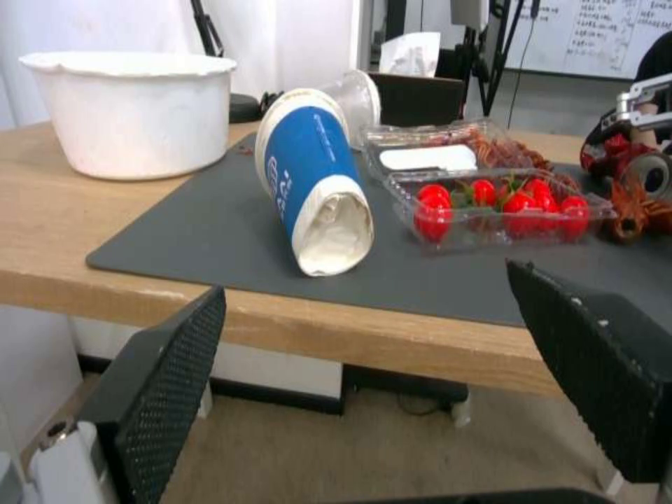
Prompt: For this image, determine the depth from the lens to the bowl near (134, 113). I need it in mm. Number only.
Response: 353

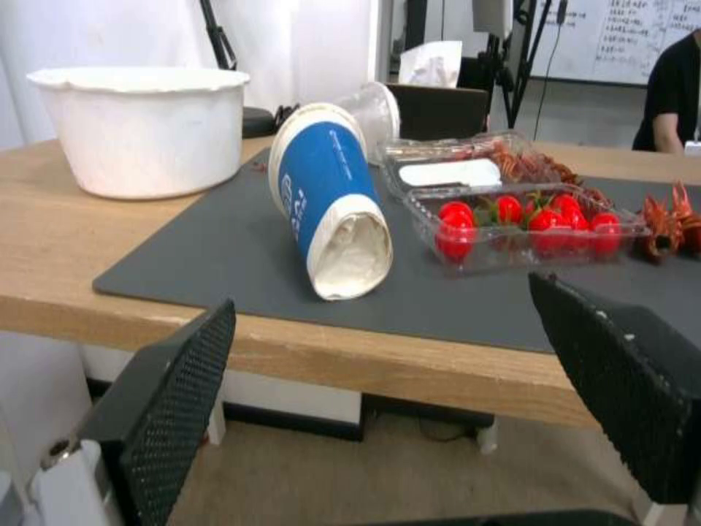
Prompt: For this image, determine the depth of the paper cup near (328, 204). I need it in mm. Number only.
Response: 233

